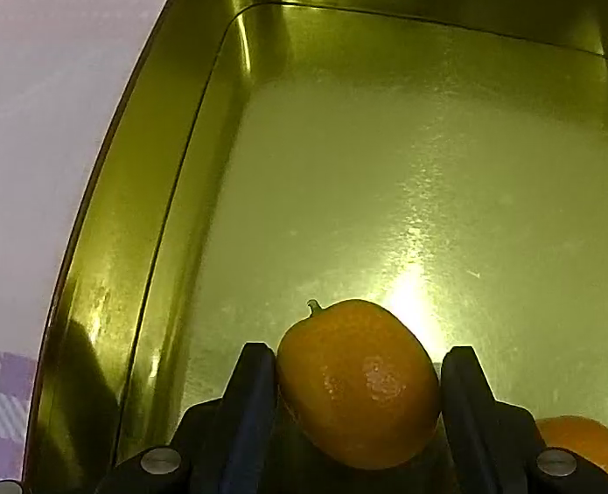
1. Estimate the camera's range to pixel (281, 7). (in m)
0.179 meters
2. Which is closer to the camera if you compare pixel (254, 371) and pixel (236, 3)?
pixel (254, 371)
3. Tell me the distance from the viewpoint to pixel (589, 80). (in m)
0.165 meters
